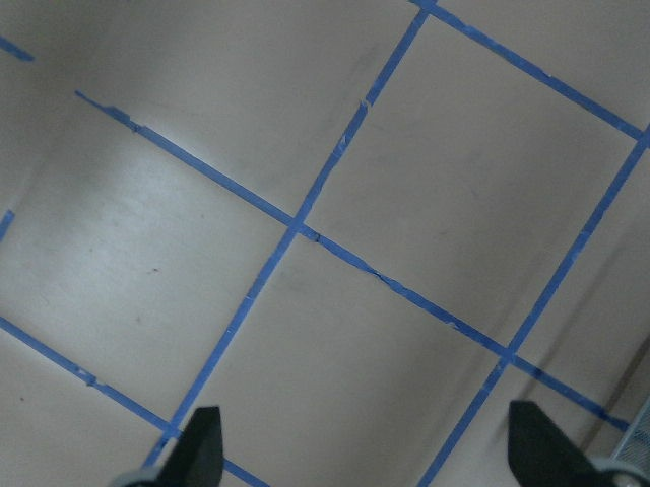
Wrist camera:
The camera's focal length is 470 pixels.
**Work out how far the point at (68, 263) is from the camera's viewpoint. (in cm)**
approx. 46.9 cm

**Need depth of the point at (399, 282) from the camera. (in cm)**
approx. 45.4 cm

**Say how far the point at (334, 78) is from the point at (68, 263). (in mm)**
approx. 318 mm

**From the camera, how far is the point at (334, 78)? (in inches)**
approx. 17.7 in

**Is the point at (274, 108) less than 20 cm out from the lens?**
no

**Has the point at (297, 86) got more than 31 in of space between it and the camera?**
no

